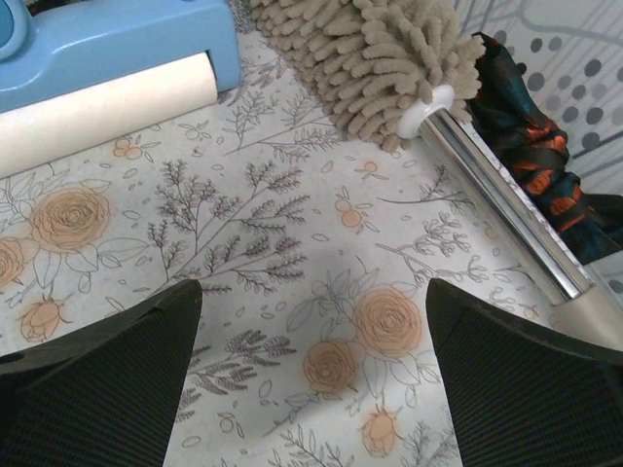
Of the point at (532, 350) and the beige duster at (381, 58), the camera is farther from the beige duster at (381, 58).
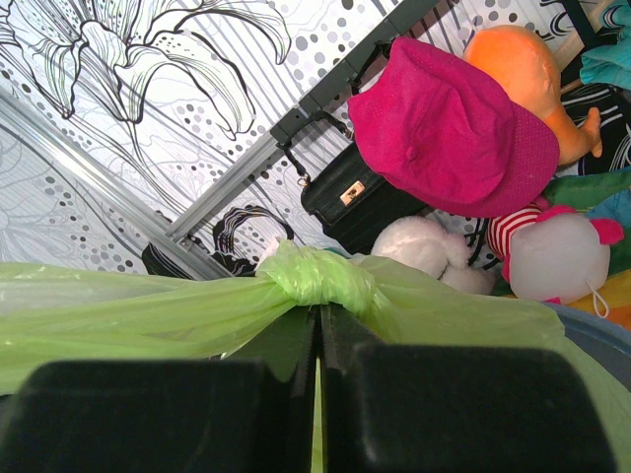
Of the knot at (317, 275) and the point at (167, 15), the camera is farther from the point at (167, 15).
